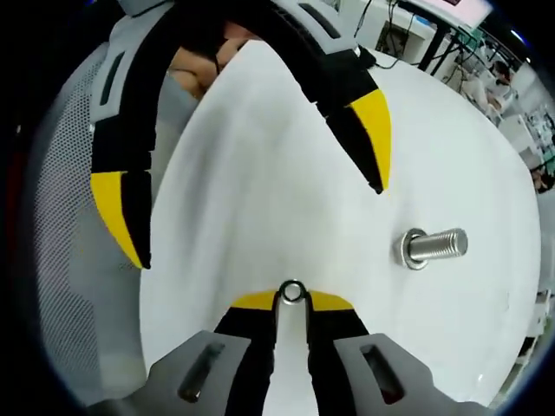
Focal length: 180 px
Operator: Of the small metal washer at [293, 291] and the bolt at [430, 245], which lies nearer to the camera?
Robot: It's the bolt.
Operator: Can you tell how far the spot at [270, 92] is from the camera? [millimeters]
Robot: It's 182 millimeters away.
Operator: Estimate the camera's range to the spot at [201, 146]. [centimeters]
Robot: 16.5 centimeters, roughly.
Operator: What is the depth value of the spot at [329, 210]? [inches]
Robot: The camera is 5.8 inches from the spot at [329, 210].
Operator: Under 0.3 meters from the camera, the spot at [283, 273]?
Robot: yes
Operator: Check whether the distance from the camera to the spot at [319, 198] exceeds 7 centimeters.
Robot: yes
